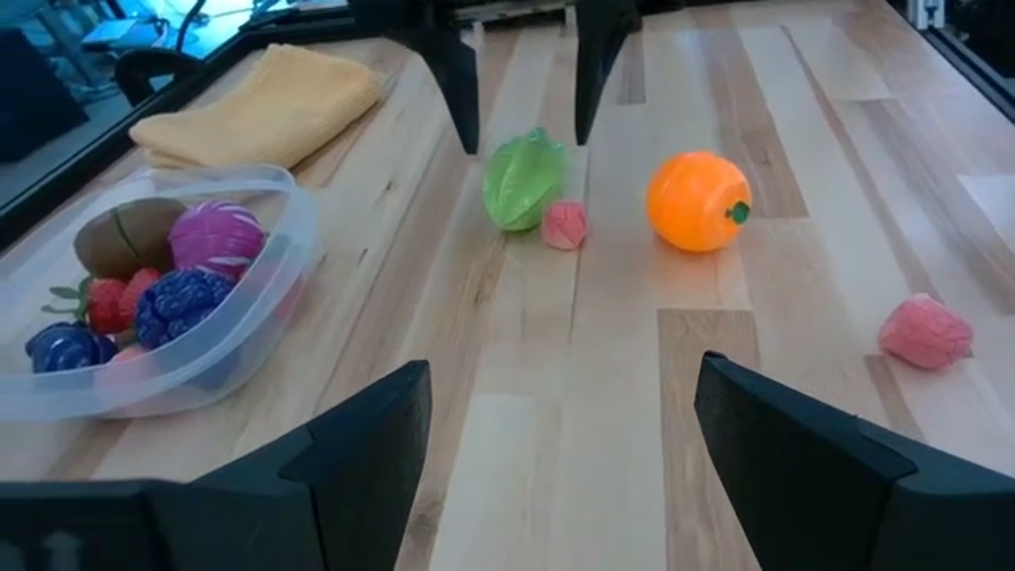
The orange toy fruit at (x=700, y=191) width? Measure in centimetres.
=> 5.4
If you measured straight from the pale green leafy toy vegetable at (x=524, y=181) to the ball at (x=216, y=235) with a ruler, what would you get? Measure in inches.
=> 7.1
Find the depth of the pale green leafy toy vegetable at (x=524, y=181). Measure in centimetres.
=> 31.7
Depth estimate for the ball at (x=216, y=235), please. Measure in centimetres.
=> 29.1
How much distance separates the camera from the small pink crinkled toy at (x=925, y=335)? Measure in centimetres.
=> 21.7
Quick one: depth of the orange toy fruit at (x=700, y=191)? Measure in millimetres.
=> 270
